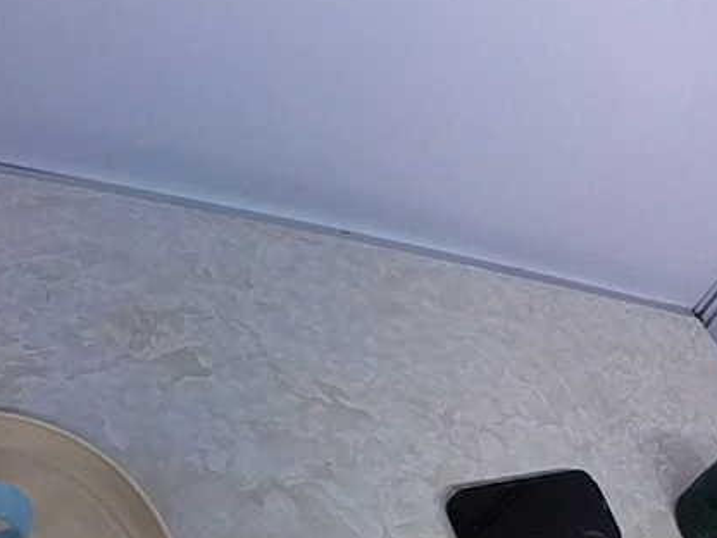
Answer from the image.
<question>Which one is less deep in the scene, pixel (262, 80) or pixel (371, 190)?</question>
<answer>pixel (262, 80)</answer>
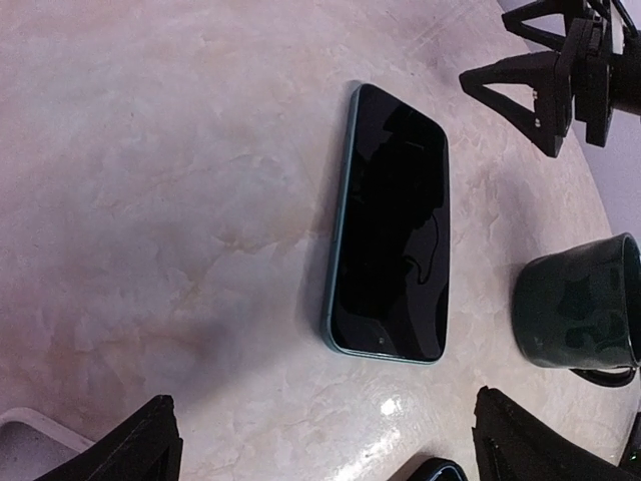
<question>Which one is less deep in the scene, pixel (101, 295) or pixel (535, 437)?</question>
<answer>pixel (535, 437)</answer>
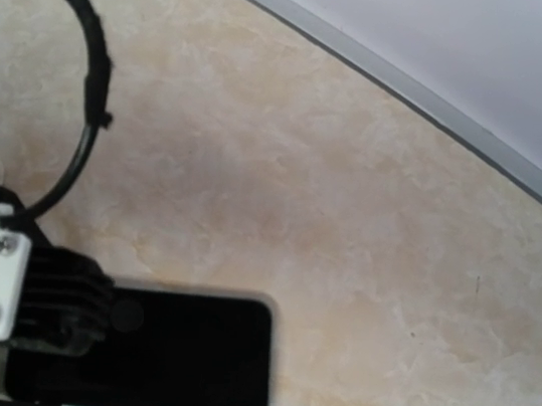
<question>Which one is less deep in the scene, pixel (48, 315) or pixel (540, 338)?</question>
<answer>pixel (48, 315)</answer>
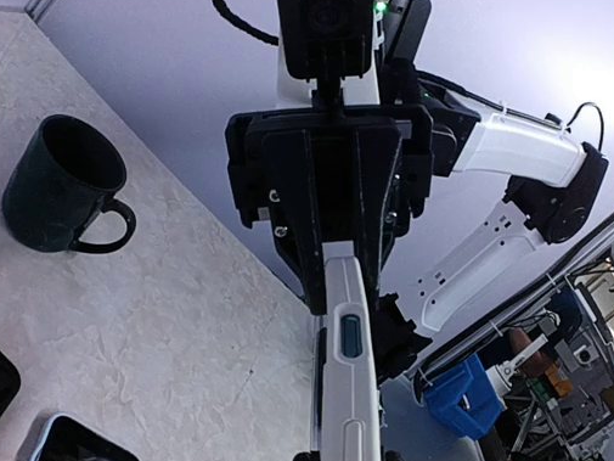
<question>Which one is less deep in the scene, pixel (563, 271) or pixel (191, 240)?</question>
<answer>pixel (191, 240)</answer>
